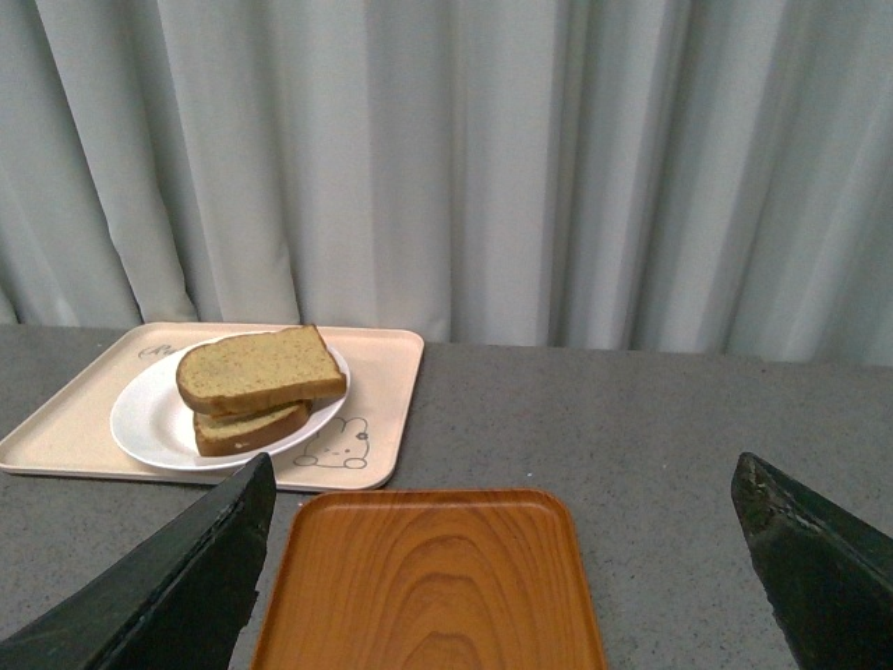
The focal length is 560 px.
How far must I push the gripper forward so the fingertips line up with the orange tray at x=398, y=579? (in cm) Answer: roughly 18.4 centimeters
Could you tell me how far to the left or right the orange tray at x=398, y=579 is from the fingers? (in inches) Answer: left by 1.7 inches
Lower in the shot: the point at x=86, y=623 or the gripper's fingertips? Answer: the point at x=86, y=623
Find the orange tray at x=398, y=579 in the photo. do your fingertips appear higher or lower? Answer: higher
